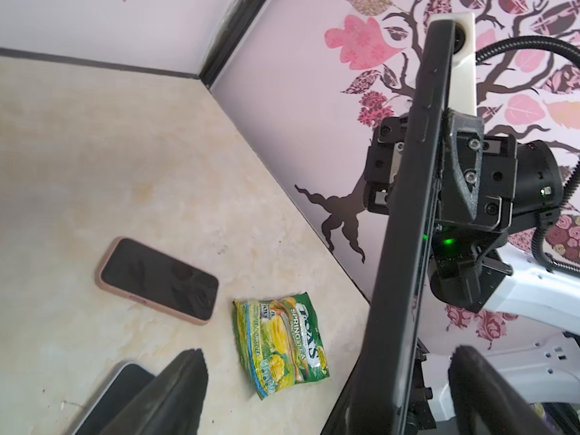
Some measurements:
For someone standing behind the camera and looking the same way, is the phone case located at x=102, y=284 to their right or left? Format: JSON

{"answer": "left"}

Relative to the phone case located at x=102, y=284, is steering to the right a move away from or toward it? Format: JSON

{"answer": "away from"}

